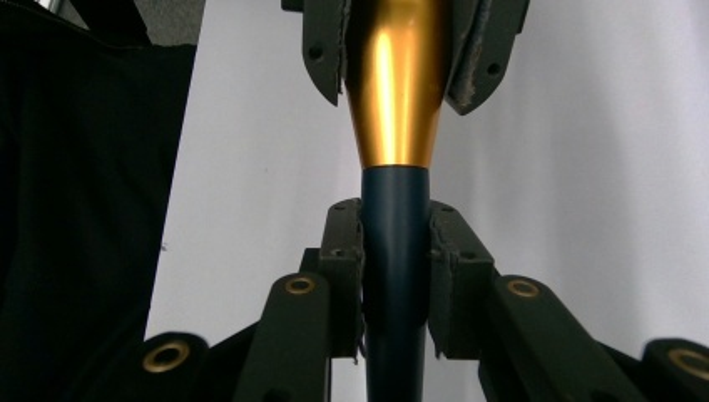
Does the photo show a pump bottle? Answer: No.
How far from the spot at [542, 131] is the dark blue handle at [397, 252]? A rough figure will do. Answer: Around 5 in.
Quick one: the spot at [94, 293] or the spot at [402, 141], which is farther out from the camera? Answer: The spot at [94, 293].
